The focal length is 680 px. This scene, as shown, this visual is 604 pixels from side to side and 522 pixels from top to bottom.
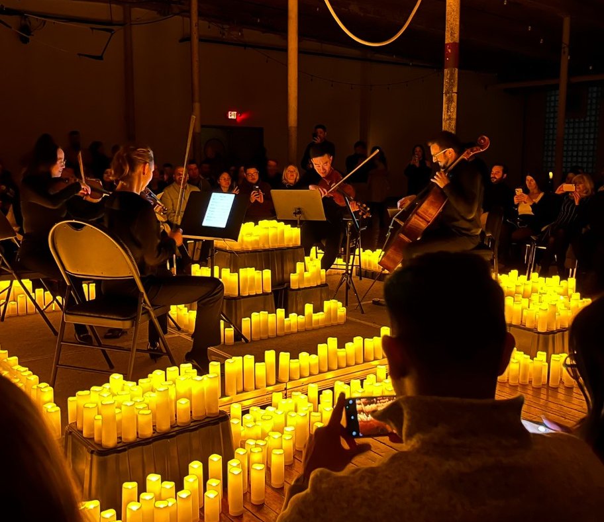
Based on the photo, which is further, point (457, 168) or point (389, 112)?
point (389, 112)

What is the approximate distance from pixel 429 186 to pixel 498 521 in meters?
4.04

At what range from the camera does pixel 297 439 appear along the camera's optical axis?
3.04 metres

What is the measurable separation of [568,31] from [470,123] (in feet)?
18.8

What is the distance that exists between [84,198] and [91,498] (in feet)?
10.4

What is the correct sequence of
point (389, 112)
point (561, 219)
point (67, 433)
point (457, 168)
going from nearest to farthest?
point (67, 433) < point (457, 168) < point (561, 219) < point (389, 112)

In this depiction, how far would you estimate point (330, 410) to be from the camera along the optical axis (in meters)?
3.23

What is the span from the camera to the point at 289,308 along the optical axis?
525cm

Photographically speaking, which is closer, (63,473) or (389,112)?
(63,473)

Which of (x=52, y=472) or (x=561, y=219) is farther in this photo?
(x=561, y=219)

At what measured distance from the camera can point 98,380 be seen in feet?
12.7

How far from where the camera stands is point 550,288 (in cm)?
485

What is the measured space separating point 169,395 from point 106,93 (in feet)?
30.9

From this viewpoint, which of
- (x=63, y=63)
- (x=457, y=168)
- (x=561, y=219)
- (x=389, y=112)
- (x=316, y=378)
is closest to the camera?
(x=316, y=378)

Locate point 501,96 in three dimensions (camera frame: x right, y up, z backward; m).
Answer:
(4.99, 4.12, -17.04)

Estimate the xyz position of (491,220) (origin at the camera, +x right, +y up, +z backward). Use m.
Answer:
(1.87, 0.40, -6.73)

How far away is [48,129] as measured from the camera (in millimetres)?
10690

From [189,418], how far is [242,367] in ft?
2.41

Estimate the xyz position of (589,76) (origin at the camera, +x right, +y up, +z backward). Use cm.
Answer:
(586, 376, -1390)

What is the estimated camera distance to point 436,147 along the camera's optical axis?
493cm

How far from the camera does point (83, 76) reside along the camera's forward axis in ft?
35.7

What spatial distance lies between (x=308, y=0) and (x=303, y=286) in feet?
21.3

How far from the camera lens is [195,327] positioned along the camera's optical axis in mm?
3840
